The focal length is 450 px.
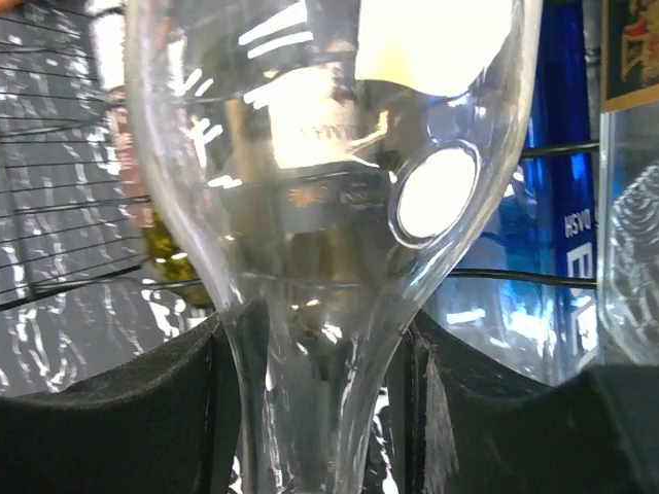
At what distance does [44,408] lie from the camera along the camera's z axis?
0.139 ft

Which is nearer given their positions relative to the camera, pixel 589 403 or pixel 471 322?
pixel 589 403

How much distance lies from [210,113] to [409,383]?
3.05 inches

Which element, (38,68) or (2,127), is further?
(2,127)

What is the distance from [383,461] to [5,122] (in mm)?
454

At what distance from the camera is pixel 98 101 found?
37.0cm

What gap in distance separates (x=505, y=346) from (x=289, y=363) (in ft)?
0.627

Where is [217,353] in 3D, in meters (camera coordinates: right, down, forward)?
(-0.025, 0.024, 0.100)

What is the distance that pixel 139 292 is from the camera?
399mm

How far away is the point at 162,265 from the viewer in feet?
0.876

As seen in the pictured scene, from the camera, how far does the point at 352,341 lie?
0.113 metres

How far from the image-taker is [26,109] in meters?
0.412

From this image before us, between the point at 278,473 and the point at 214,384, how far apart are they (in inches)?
1.42

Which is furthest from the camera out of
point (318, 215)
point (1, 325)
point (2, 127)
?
point (1, 325)

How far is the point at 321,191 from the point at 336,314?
0.031 meters

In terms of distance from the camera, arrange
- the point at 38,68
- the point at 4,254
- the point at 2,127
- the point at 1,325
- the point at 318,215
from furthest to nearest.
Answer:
the point at 1,325, the point at 4,254, the point at 2,127, the point at 38,68, the point at 318,215

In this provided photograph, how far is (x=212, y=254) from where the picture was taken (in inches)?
4.52

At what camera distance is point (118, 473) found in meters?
0.058

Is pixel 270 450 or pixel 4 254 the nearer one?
pixel 270 450

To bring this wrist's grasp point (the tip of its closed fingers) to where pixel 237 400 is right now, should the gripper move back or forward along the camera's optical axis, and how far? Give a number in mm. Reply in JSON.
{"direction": "back", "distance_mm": 31}

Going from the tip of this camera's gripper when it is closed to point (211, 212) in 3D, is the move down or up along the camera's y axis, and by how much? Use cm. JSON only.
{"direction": "up", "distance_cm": 2.8}

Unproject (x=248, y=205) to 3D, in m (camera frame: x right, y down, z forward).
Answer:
(-0.020, -0.010, 0.110)

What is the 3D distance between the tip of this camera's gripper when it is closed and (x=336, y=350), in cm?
3.8

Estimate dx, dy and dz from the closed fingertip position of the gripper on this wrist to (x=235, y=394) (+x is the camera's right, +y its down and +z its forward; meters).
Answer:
(-0.022, 0.019, -0.033)

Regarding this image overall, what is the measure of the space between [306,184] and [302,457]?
69 millimetres

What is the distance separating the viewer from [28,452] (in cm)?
4.4

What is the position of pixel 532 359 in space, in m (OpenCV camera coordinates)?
(0.119, 0.066, 0.255)
